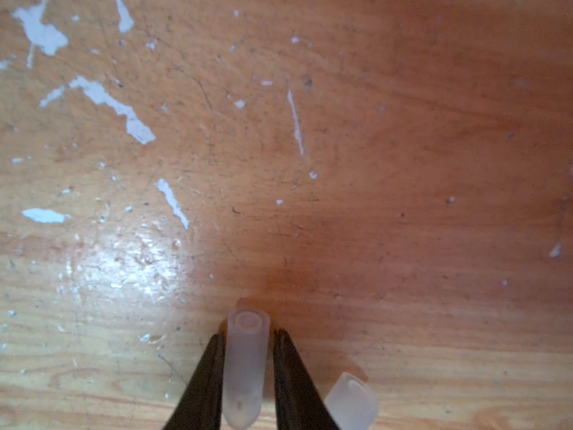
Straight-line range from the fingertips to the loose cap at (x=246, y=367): 8 millimeters.
